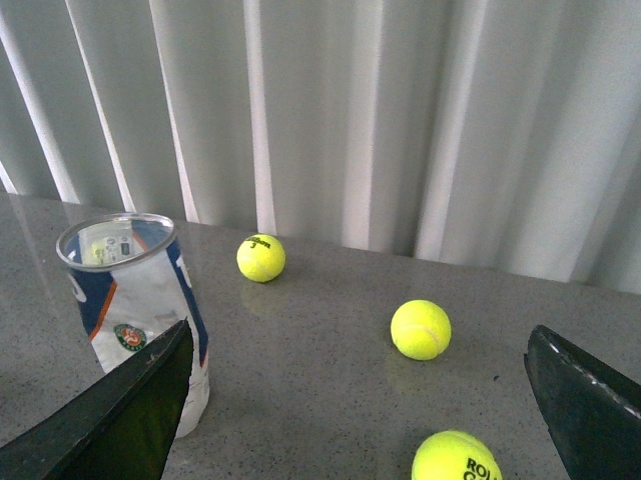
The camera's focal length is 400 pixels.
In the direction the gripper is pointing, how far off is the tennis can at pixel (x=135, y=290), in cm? Around 13.9 centimeters forward.
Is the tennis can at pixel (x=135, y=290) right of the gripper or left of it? Looks like left.
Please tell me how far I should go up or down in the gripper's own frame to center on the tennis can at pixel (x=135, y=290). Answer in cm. Go 9.0 centimeters down.
